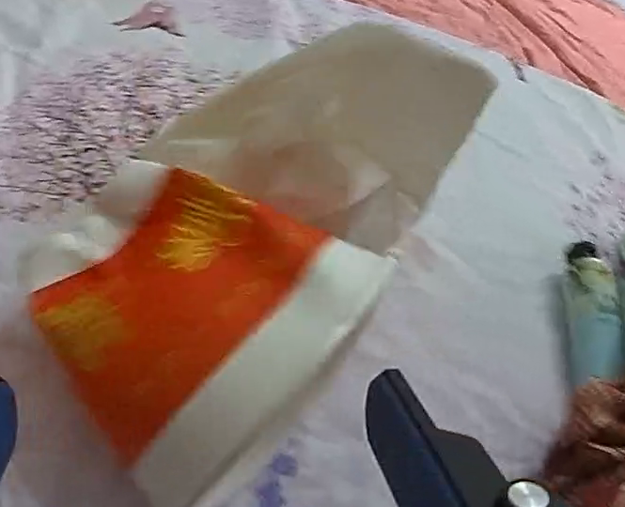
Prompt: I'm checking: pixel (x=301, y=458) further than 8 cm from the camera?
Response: yes

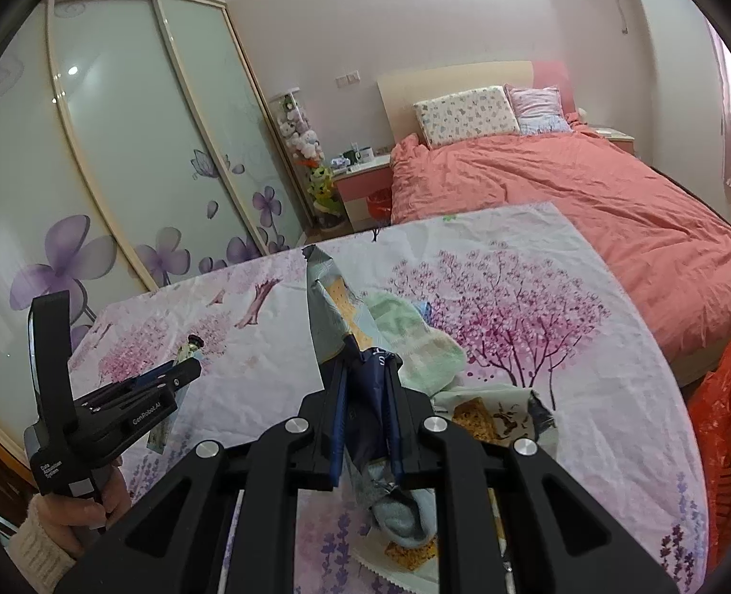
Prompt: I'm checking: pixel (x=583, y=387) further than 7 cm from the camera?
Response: yes

